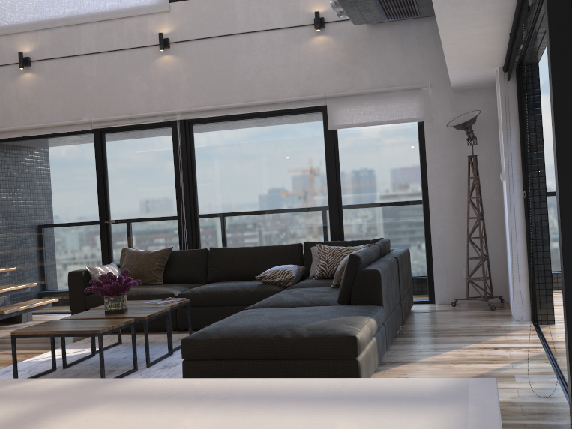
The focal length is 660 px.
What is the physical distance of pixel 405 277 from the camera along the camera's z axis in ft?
18.8

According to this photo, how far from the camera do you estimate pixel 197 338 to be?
3685 mm

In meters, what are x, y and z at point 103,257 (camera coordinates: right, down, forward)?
(-2.03, 0.48, 7.50)

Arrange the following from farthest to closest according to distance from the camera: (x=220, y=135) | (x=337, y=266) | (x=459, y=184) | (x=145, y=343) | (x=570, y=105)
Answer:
(x=220, y=135) > (x=459, y=184) > (x=337, y=266) > (x=145, y=343) > (x=570, y=105)

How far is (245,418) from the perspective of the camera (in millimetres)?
993

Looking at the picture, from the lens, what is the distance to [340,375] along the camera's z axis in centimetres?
345

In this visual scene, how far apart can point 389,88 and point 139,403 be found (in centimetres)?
572

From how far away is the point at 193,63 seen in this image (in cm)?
710

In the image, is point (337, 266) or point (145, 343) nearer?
point (145, 343)

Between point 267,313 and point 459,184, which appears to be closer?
point 267,313

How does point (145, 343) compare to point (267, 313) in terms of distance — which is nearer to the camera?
point (267, 313)

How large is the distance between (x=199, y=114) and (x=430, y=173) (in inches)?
98.7

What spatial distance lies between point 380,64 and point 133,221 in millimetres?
3172

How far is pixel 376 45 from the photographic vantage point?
6549mm

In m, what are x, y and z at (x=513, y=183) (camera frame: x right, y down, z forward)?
(1.84, -0.25, 5.28)

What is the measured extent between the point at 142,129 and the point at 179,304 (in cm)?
283

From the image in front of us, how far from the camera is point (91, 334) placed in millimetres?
4125

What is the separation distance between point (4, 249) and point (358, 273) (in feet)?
16.8

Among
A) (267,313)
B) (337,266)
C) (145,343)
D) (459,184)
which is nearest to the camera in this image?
(267,313)

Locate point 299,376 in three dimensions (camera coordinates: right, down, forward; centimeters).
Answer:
(7, 86, 351)

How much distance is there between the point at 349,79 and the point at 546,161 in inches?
1482

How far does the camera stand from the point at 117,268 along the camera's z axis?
6.45 meters

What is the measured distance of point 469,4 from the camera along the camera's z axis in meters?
3.53
